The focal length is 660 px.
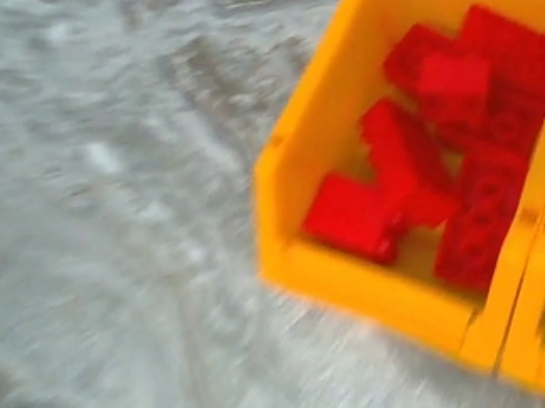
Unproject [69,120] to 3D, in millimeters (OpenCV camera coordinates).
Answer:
(-129, -54, 441)

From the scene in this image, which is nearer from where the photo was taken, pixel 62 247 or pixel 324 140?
pixel 324 140

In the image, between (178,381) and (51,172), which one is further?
(51,172)

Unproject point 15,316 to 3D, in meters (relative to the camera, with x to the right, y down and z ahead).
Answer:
(-0.147, 0.065, 0.401)

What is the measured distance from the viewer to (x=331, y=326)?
13.14 inches

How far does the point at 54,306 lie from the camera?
0.40 metres

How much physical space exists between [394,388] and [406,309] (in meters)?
0.05

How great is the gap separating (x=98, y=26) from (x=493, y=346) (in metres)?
0.34

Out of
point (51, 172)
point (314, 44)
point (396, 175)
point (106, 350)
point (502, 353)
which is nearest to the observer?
point (502, 353)

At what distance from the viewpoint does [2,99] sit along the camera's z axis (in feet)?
1.53

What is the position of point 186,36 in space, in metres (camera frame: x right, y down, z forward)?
(-0.054, -0.109, 0.434)

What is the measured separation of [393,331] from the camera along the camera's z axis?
322 millimetres

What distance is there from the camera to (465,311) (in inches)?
10.55

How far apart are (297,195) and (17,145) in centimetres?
22.5

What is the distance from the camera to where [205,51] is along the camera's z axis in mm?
424

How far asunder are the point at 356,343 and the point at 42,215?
214mm

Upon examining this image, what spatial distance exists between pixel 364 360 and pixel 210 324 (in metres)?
0.09

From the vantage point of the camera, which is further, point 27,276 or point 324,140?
point 27,276

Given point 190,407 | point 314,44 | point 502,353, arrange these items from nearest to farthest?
point 502,353 < point 190,407 < point 314,44

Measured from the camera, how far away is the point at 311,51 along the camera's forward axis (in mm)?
397

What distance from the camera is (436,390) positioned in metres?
0.30

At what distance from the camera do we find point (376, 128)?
32.1cm

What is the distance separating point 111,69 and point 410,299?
0.871 feet
